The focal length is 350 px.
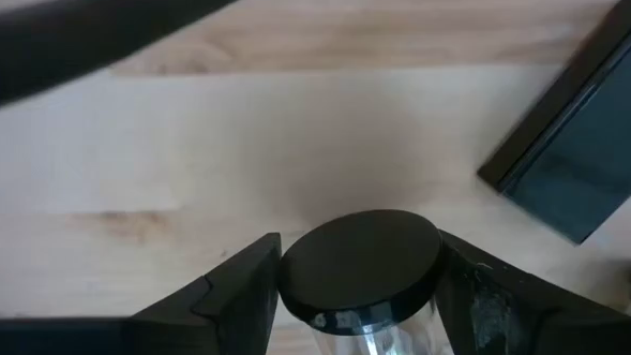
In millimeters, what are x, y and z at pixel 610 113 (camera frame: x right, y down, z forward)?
(79, -17, 90)

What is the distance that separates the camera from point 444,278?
89 mm

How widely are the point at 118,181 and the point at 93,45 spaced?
42 mm

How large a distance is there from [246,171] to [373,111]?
4.5 centimetres

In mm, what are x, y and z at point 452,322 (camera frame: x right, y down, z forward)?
(35, 37, 85)

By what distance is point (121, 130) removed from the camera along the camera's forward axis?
4.33 inches

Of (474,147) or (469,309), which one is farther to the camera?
(474,147)

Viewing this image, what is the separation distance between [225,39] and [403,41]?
0.167 feet

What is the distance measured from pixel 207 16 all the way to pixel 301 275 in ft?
0.25

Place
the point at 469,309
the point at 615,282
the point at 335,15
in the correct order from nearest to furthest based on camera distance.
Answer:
the point at 469,309
the point at 335,15
the point at 615,282

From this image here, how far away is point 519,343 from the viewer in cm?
6.1

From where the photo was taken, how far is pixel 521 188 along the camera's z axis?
98 millimetres

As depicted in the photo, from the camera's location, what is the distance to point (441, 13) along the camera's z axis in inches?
3.80

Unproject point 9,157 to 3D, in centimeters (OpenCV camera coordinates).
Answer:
(-9.9, -0.7, 11.4)

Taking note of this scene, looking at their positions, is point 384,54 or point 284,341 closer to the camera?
point 384,54

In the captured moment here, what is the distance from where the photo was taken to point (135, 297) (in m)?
0.13

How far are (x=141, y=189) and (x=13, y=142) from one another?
4.1 cm

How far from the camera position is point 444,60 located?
0.10 metres

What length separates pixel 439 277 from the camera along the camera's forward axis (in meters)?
0.09

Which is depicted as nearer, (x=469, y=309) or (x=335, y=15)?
(x=469, y=309)

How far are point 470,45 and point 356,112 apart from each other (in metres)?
0.04

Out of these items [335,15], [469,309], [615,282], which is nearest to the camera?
[469,309]

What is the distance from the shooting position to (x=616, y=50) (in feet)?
0.28
